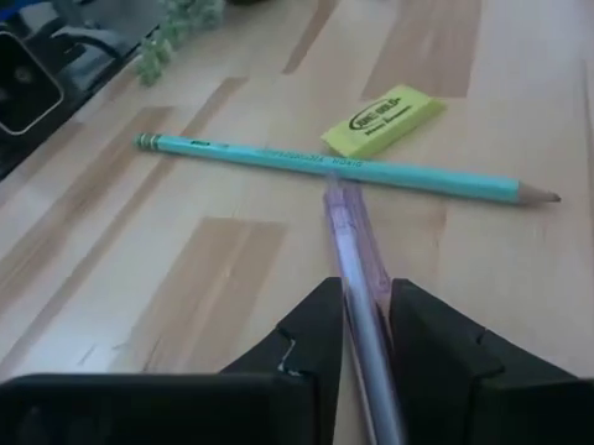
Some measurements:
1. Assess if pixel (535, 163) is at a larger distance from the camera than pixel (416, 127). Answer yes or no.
no
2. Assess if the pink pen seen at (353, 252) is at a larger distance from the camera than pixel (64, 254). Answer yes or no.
no
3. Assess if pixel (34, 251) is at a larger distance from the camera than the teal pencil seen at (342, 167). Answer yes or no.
yes
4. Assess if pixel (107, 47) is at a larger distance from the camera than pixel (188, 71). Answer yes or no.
yes
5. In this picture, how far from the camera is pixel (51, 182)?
173 mm
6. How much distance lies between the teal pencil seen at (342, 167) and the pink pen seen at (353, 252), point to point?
29 mm
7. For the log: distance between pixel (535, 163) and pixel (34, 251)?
153 mm
